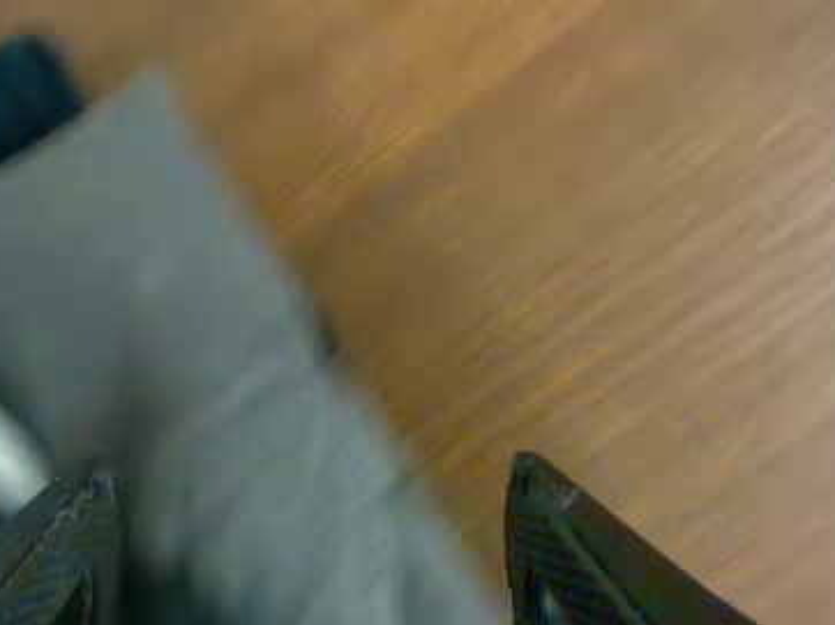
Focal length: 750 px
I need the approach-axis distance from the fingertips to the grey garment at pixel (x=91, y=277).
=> Approximately 2.9 inches.
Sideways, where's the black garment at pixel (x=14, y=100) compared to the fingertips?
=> My estimate is 3.7 inches to the left.
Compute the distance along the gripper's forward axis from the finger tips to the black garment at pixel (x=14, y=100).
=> About 6.1 inches.
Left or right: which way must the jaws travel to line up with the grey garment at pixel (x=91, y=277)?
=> Pretty sure it's left.
